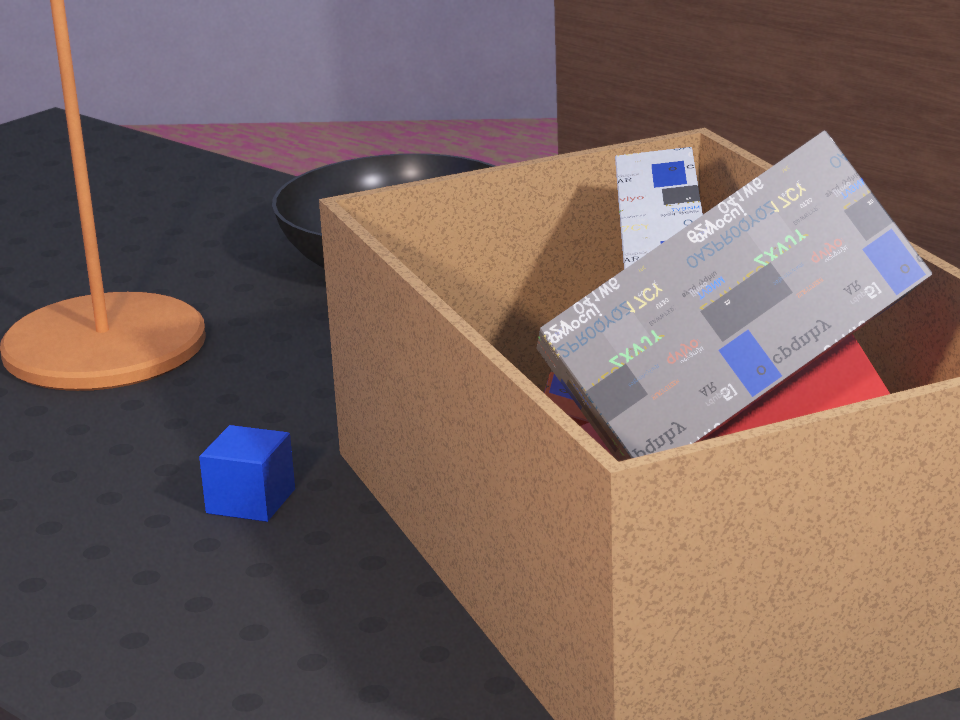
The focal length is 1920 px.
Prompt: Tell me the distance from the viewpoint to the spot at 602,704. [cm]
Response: 88.0

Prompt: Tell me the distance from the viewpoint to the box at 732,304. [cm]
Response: 92.9

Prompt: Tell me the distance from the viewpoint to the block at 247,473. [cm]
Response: 112.0

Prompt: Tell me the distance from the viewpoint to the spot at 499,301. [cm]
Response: 120.2

